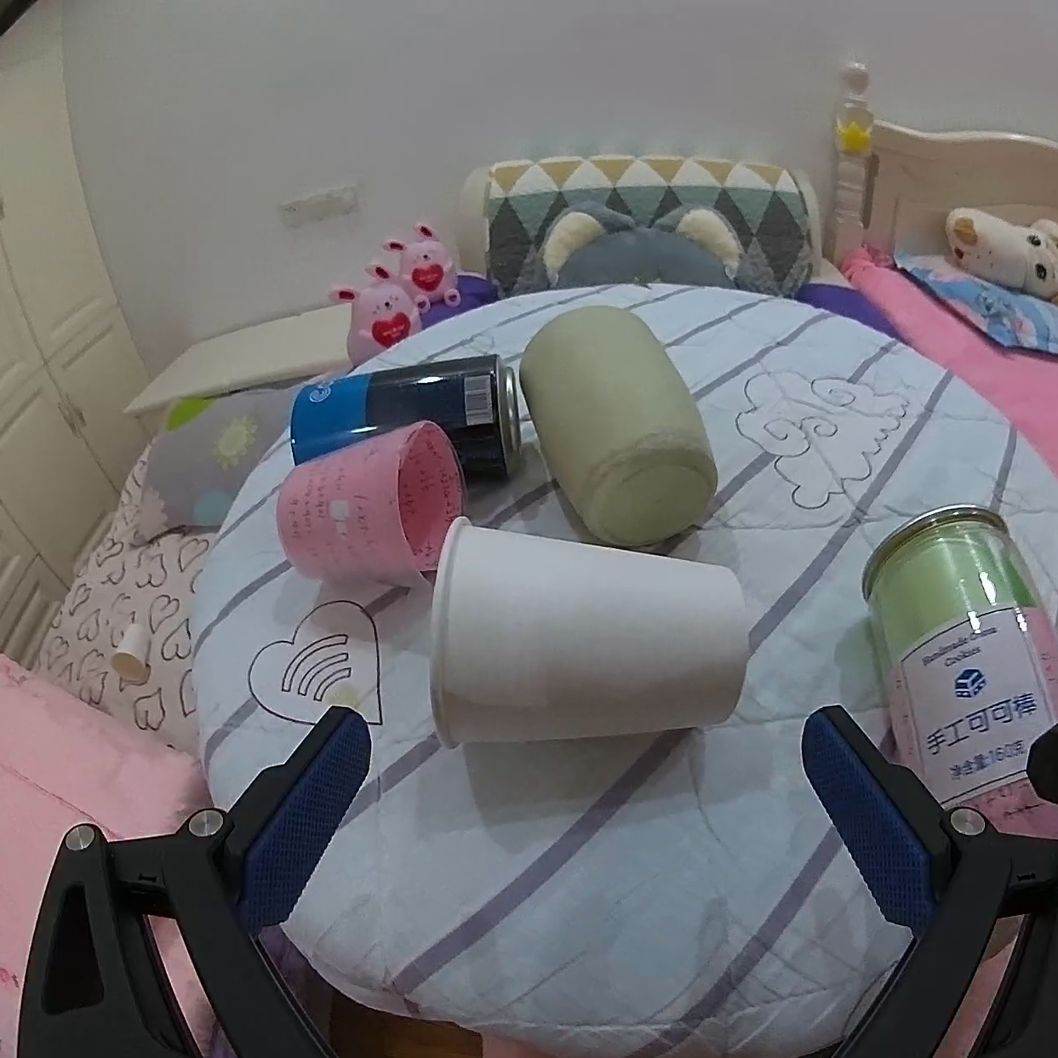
Query: Which side of the white paper cup at x=553, y=639, left or right in the camera view, faces away from the tall jar?
Result: left
Query: If this photo were mirrored left-to-right, would the tall jar appear on the right or left of the pink cup at x=369, y=509?
Result: left
